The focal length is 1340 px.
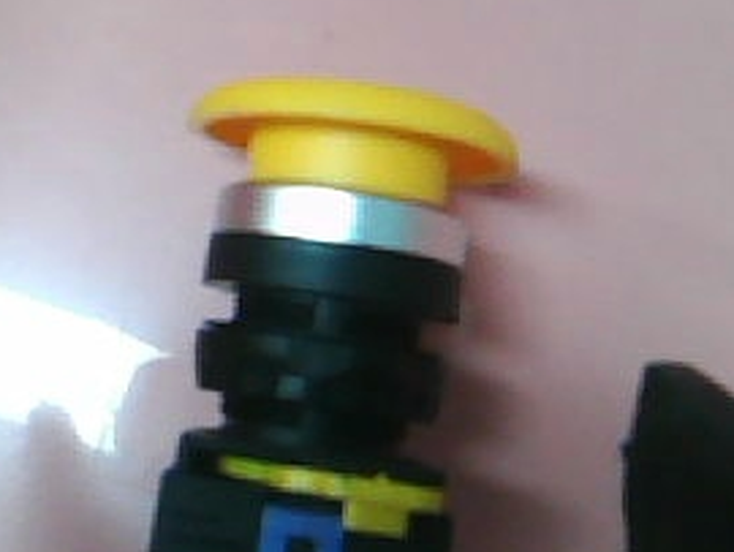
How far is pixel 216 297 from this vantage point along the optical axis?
0.17 m

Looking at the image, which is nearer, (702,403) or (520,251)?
(702,403)

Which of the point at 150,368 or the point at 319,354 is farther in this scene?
the point at 150,368

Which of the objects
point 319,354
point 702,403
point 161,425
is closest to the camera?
point 702,403

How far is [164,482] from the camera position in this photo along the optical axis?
0.444 feet

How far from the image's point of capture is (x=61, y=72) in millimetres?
177

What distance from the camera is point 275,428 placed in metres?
0.14

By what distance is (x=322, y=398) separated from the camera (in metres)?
0.14

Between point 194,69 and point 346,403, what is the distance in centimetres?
6.0

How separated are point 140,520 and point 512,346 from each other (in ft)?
0.17

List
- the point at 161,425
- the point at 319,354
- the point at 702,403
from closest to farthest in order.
1. the point at 702,403
2. the point at 319,354
3. the point at 161,425

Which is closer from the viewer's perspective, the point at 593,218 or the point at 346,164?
the point at 346,164

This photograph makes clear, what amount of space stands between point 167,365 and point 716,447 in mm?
88

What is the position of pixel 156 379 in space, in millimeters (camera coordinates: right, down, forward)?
(-27, 13, 173)

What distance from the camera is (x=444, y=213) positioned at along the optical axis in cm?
15.1

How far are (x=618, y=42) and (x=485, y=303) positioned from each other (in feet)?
0.13

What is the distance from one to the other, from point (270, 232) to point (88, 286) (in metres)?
0.04

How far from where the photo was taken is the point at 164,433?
0.567 feet

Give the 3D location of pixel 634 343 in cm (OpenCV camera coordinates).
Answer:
(3.4, 0.8, 18.1)

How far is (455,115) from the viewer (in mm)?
147

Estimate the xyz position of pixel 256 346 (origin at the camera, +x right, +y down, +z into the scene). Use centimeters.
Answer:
(-1.2, 0.7, 14.2)

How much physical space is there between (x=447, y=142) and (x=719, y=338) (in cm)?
5.4

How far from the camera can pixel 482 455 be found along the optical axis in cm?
17.7
